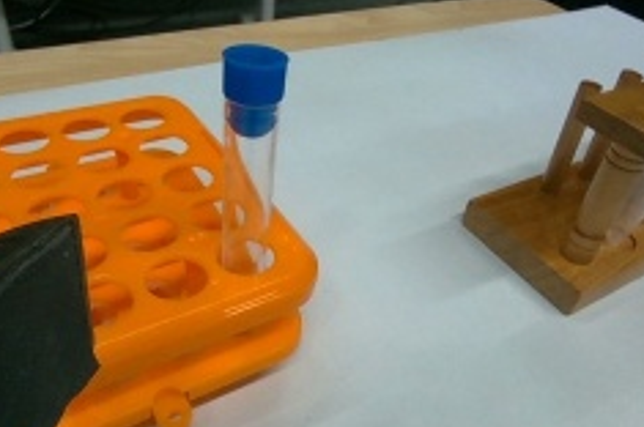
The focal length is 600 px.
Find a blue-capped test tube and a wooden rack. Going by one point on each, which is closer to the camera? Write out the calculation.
Blue-capped test tube: at (253, 61), depth ≈ 14.4 cm
Wooden rack: at (543, 220), depth ≈ 27.5 cm
Depths: 14.4 < 27.5
Closer to the camera: blue-capped test tube
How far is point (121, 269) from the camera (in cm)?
17.5
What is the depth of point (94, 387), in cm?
16.3
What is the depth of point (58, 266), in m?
0.078
